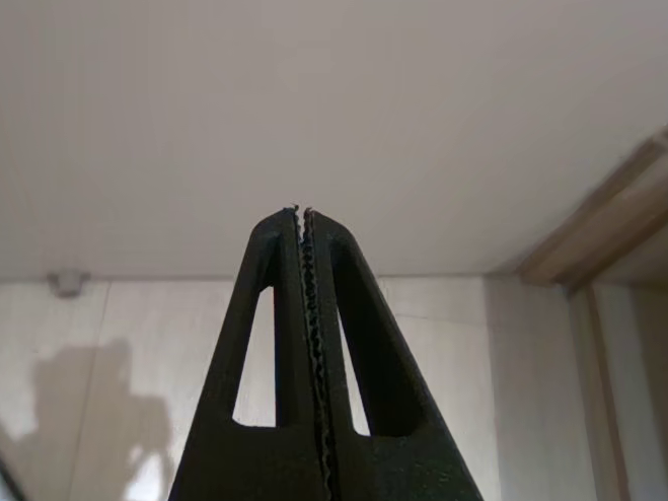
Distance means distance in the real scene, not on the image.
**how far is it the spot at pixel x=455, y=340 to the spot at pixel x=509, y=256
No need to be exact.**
13 cm

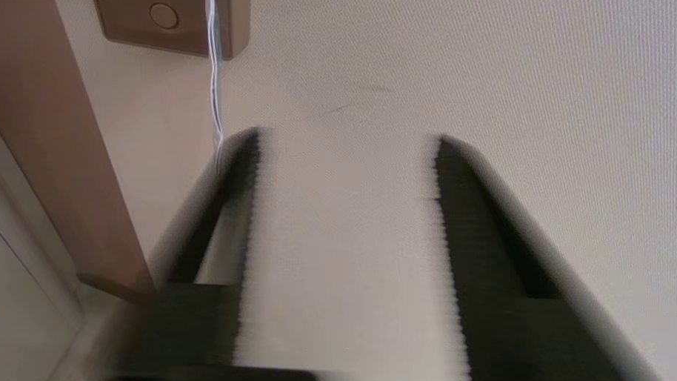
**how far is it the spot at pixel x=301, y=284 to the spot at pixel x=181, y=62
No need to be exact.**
25 cm

